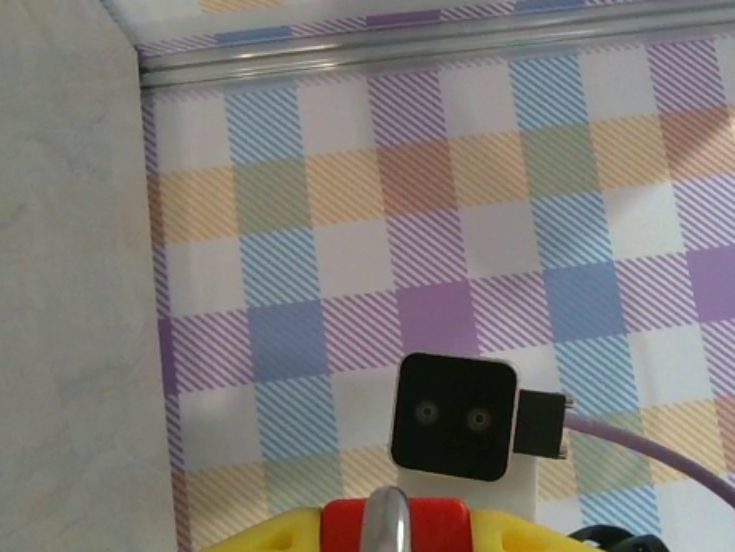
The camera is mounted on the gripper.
Input: Estimate the camera's range to the spot at pixel [343, 313].
A: 105 cm
B: 74 cm
Output: B
Input: What distance is the spot at pixel [310, 492] from the camera at?
A: 200 cm
B: 118 cm
C: 70 cm
Output: C
Input: Where along the depth axis is the spot at pixel [563, 99], counting from the camera?
A: 165 cm
B: 351 cm
C: 78 cm
D: 745 cm
Output: C
Input: The spot at pixel [563, 99] to the spot at pixel [343, 313], how far?
A: 22 cm
B: 38 cm
C: 13 cm
Output: B
Input: Say the depth of the spot at pixel [321, 329].
A: 243 cm
B: 133 cm
C: 441 cm
D: 73 cm
Output: D
Input: camera to the spot at pixel [39, 220] distance pls
A: 43 cm
B: 190 cm
C: 91 cm
Output: A
Input: Find the distance between the spot at pixel [616, 262] and the camera.
A: 35 cm
B: 74 cm
Output: B
